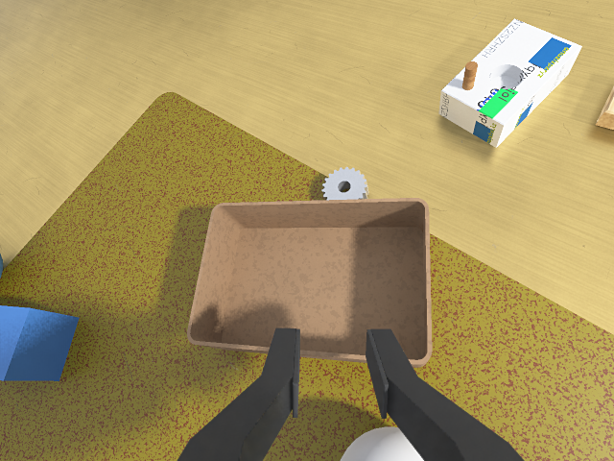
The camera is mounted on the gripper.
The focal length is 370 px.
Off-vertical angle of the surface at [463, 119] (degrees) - 0 degrees
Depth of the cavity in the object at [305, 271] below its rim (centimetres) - 3.3 centimeters
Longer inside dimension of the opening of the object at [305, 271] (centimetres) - 11.0 centimeters
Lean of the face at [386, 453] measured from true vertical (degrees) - 44 degrees
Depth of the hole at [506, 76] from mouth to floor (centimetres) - 0.9 centimeters
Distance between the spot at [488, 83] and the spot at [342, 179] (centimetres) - 9.6 centimeters
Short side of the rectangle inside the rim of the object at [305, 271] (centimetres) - 7.1 centimeters
